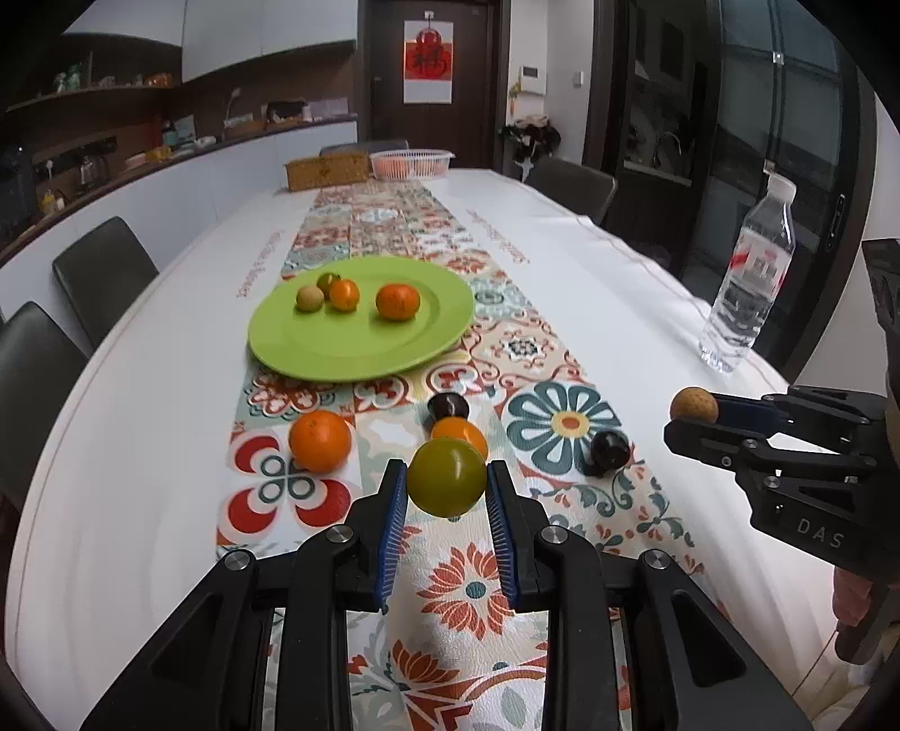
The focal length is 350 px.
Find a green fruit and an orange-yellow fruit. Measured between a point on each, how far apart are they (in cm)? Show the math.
Green fruit: pixel (448, 473), depth ≈ 10.7 cm
Orange-yellow fruit: pixel (320, 440), depth ≈ 18.6 cm
Gap across the image ≈ 7.2 cm
Depth gap = 18.6 - 10.7 = 7.9 cm
Total distance = sqrt(gap across the image^2 + depth gap^2) = sqrt(7.2^2 + 7.9^2) = 10.7 cm
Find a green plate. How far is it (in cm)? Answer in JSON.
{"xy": [332, 346], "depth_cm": 28.6}
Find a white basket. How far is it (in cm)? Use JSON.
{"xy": [395, 163], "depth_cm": 85.4}
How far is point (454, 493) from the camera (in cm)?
10.6
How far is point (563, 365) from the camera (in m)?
0.28
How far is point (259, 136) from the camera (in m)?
1.31
